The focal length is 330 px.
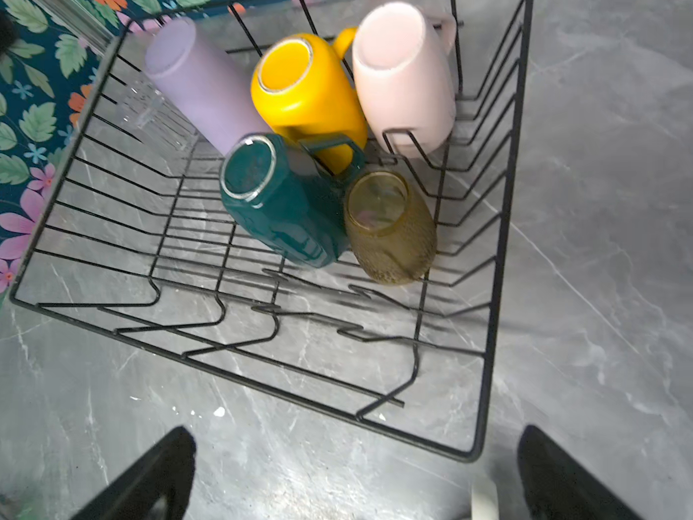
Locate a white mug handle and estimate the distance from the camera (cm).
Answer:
(485,511), 20.3 cm

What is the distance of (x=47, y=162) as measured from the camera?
2.146 ft

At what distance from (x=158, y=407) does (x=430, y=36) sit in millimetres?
437

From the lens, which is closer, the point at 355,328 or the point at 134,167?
the point at 355,328

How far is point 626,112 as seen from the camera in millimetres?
284

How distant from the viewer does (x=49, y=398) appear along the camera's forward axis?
45.8 cm

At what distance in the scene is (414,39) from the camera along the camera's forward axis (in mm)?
223

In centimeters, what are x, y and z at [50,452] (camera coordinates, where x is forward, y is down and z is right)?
(43.1, 22.5, -37.1)

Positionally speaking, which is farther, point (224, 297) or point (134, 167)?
point (134, 167)

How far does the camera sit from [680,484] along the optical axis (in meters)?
0.22

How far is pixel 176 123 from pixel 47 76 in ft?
1.64

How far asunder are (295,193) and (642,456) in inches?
11.58

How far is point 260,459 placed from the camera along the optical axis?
1.076 ft

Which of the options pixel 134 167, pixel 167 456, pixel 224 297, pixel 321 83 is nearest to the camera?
pixel 167 456

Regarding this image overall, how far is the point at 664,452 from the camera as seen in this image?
22.5 centimetres

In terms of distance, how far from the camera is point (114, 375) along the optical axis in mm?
425

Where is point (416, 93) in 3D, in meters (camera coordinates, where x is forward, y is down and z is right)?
(0.243, -0.116, 0.052)

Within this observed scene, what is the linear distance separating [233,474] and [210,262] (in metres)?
0.22
